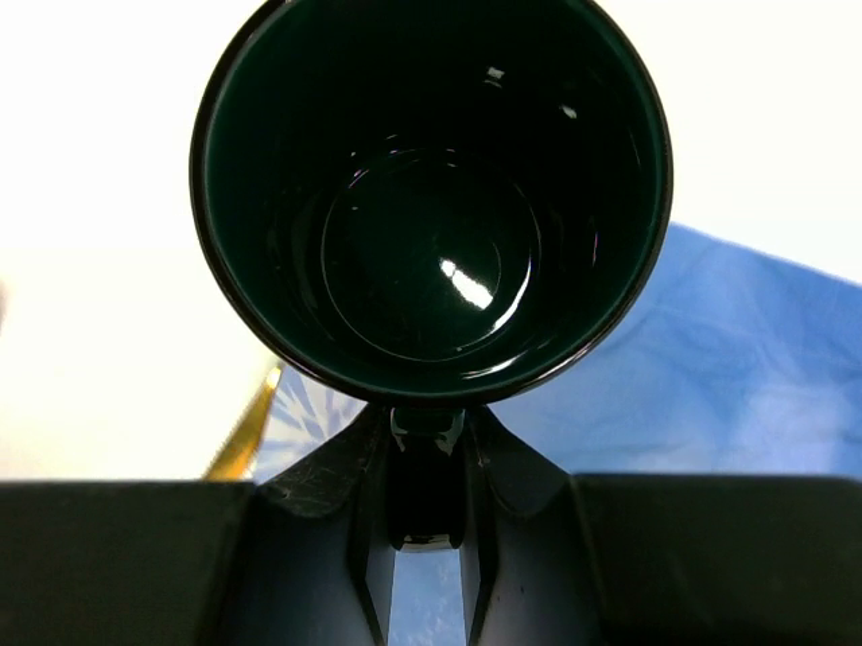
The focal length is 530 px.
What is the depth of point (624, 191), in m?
0.109
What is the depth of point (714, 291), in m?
0.293
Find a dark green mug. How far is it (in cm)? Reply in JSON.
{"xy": [433, 178], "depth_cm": 14.8}
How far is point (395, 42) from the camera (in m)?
0.112
